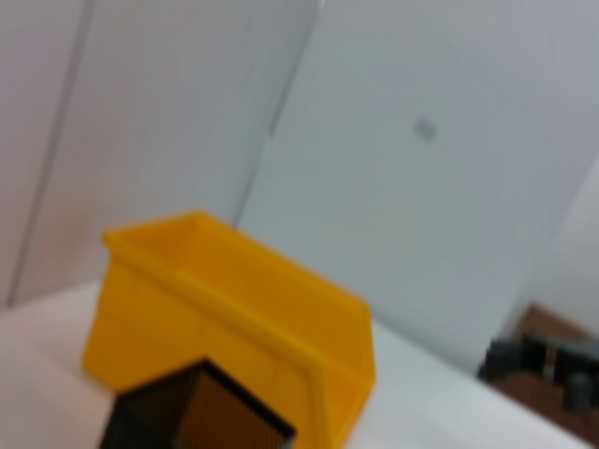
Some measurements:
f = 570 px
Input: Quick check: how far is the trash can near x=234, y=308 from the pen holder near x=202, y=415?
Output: roughly 2.9 in
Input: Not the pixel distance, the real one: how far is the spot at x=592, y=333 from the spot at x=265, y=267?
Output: It's about 99.1 in.
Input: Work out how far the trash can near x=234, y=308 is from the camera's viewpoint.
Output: About 15.1 in from the camera.
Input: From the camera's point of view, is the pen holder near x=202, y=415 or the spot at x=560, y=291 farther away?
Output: That would be the spot at x=560, y=291.
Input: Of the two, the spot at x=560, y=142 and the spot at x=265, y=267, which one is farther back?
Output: The spot at x=560, y=142, by depth.
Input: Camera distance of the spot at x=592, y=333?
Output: Looks like 101.4 in.
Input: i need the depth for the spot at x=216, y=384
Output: The spot at x=216, y=384 sits about 13.1 in away.
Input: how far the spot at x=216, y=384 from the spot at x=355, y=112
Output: Around 21.0 in.
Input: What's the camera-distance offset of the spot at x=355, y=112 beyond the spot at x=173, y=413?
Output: Roughly 17.8 in.
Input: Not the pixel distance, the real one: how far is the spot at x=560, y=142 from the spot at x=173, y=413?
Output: 23.2 in or so.
